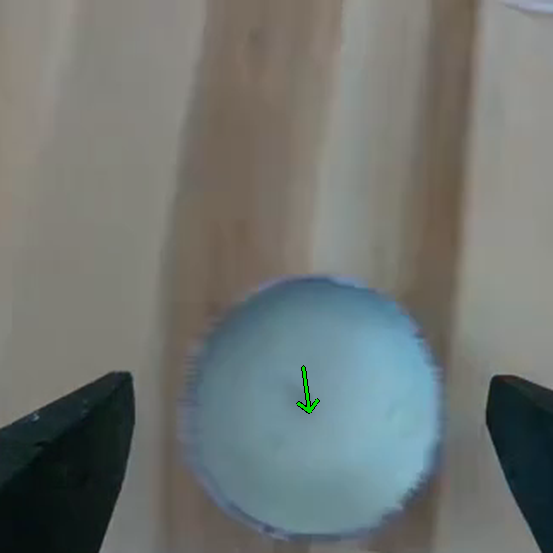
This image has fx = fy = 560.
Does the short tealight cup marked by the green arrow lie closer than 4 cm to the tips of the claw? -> yes
